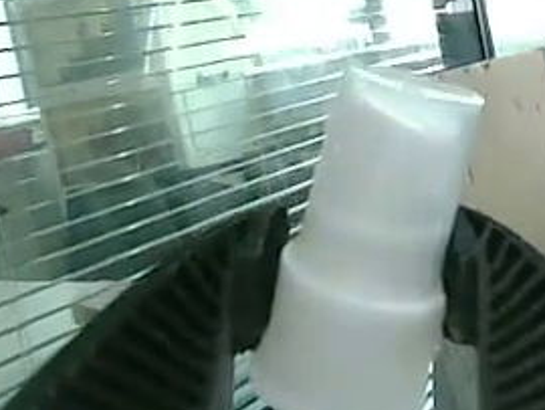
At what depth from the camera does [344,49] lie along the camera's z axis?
1098 mm

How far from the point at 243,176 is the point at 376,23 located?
31.3cm

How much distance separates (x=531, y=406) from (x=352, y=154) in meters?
0.044

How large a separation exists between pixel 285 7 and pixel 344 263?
0.929m

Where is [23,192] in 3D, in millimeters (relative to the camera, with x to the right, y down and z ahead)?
(-201, -12, 792)

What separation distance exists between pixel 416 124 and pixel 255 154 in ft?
2.844

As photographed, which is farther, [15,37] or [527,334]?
[15,37]

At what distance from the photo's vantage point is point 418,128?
121 mm

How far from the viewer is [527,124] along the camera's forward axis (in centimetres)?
136.5

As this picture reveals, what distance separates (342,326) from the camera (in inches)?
4.93

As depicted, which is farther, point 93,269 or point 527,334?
point 93,269

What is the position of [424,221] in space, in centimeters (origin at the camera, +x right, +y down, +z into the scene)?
(2.1, 0.2, 12.4)

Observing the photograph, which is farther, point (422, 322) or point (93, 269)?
point (93, 269)

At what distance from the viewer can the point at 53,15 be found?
2.668 feet

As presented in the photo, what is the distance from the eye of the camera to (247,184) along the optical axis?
97.4 cm

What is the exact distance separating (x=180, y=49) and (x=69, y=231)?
0.695 feet

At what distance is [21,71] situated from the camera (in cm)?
79.2

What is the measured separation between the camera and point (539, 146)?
1396 mm

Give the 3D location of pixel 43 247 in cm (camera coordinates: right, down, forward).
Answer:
(-18.6, 3.3, 80.3)

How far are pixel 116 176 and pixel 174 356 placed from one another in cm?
76.6

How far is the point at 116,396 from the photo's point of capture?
97mm
